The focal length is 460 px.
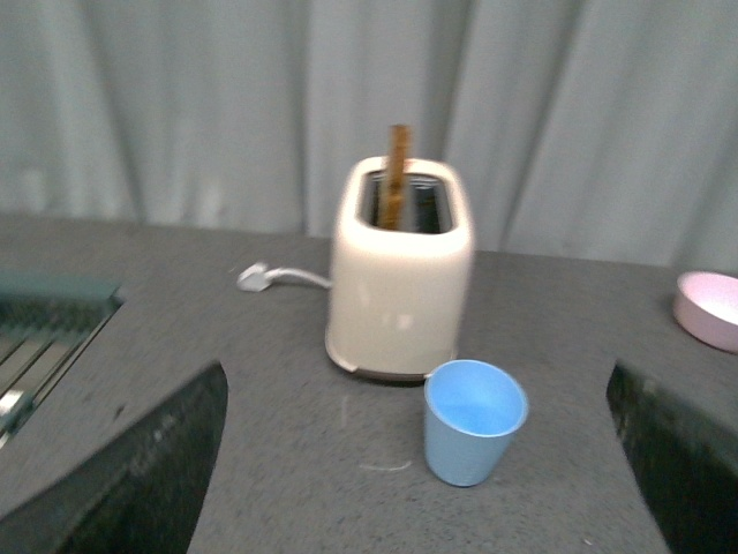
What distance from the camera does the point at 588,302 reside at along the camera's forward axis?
0.61m

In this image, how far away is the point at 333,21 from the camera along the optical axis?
555 mm

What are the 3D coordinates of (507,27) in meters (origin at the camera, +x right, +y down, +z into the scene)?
(0.165, -0.304, 0.541)

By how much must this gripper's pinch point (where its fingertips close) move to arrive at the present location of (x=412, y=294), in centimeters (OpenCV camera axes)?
(2.8, -0.9, 30.6)

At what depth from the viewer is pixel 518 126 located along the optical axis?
61.6cm

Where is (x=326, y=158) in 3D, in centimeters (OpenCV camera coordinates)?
(-5.9, -17.7, 65.3)

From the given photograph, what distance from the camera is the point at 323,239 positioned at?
71.3 cm

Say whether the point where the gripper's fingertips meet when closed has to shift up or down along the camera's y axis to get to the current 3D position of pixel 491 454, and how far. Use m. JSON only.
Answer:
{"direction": "down", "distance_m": 0.111}

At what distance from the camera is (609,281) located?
66.4 cm

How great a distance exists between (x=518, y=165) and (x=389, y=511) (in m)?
0.49

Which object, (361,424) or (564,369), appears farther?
(564,369)

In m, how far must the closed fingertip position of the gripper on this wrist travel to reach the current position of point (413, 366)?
0.36

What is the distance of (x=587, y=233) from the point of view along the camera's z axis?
69.0cm

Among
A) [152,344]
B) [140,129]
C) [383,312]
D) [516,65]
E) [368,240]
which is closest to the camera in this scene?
[368,240]

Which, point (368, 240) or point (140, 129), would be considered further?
point (140, 129)

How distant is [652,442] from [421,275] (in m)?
0.31

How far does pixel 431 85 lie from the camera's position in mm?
593

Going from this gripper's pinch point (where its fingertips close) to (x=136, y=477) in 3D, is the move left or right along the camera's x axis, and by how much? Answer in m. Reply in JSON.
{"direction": "left", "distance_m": 0.045}

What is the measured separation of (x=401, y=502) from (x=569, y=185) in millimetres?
483

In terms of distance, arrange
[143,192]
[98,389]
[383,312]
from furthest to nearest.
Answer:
[143,192] > [98,389] > [383,312]

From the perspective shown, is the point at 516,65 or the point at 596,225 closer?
the point at 516,65

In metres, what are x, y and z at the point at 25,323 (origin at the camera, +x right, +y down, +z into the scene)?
(-0.423, 0.049, 0.563)

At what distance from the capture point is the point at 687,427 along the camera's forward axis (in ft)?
0.26

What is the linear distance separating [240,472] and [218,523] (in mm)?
44

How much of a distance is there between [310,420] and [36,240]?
53.4 centimetres

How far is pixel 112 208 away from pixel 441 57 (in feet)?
1.77

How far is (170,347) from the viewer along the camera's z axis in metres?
0.50
